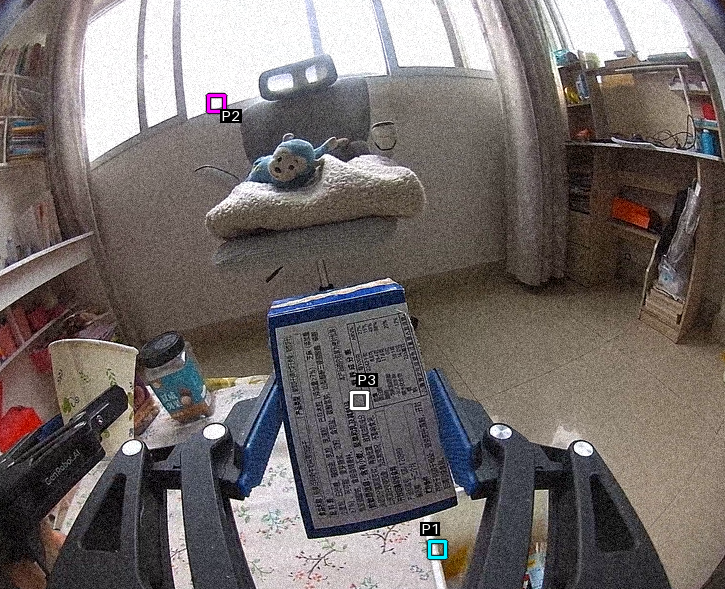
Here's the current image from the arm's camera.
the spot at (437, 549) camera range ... 21.8 centimetres
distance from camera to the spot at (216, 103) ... 99.9 centimetres
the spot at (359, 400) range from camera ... 10.0 centimetres
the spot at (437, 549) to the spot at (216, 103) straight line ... 155.0 centimetres
